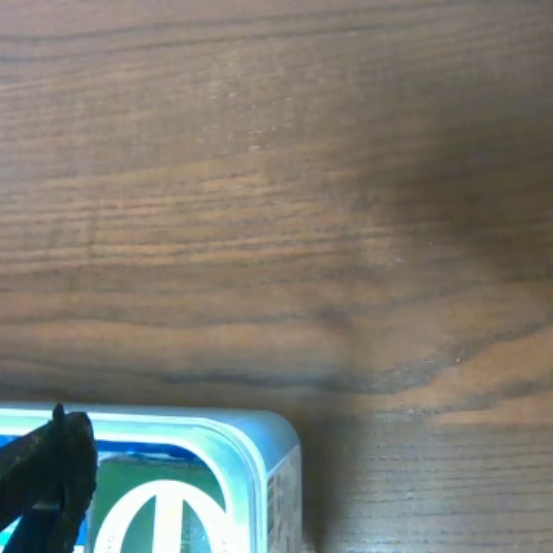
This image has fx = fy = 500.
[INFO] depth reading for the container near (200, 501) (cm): 17.1
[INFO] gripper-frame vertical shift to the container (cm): 7.1 down
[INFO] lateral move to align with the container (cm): 4.9 to the left
